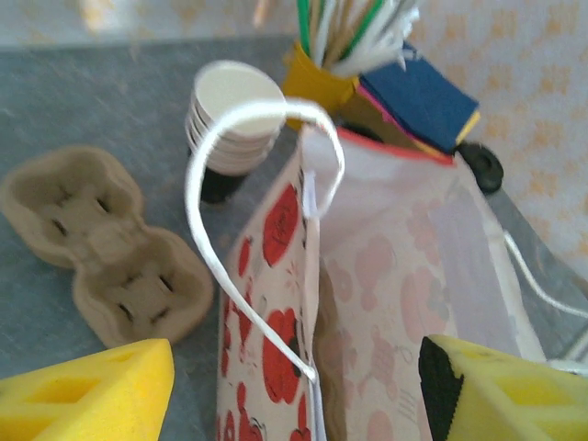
(1) Drag the bag at (413, 257) horizontally toward the nearest side edge of the frame. Which of its sides is at the front, left or right?
Solution: right
(2) Relative to the brown pulp cup carrier at (72, 202), does the gripper go away from or toward it when sliding slightly left in the camera's view?
Solution: toward
(3) Suppose a robot must pull the bag at (413, 257), not push it, so it ends up further off-centre in the image. Which side of the bag at (413, 257) should the gripper hold, left or right?
Solution: right
(4) Judging by the camera image, is 'the gripper is not to the right of the brown pulp cup carrier at (72, 202)' true or false?
Solution: false
